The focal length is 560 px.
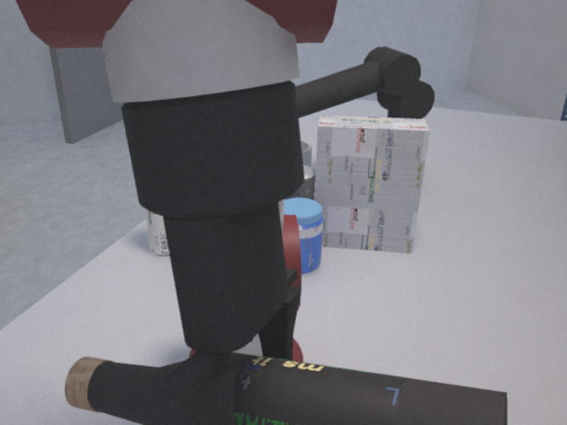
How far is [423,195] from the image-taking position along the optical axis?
1.137 meters

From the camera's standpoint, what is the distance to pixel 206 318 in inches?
9.06

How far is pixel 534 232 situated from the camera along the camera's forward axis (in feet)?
3.307

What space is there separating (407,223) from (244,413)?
695 millimetres

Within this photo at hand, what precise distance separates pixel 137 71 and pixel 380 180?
71.1 cm

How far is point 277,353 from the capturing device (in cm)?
30.3

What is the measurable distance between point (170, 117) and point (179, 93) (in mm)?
11

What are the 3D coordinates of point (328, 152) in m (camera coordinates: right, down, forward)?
(0.070, -0.094, 0.870)

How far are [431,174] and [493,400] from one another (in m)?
1.040

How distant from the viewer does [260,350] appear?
609 millimetres

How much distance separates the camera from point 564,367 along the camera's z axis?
2.315ft

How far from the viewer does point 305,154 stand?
122.0 cm

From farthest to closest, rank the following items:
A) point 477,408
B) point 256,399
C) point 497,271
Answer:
point 497,271, point 256,399, point 477,408

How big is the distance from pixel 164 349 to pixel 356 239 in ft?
1.243

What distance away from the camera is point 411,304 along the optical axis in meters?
0.811

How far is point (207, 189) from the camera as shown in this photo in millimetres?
210

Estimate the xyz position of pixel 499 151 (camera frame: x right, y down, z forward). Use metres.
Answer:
(0.513, -0.146, 1.358)

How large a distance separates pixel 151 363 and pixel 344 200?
40.1 centimetres

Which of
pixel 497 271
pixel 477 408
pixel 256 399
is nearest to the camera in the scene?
pixel 477 408

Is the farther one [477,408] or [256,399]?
[256,399]

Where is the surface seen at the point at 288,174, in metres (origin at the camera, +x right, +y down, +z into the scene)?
(0.002, -0.016, 0.225)
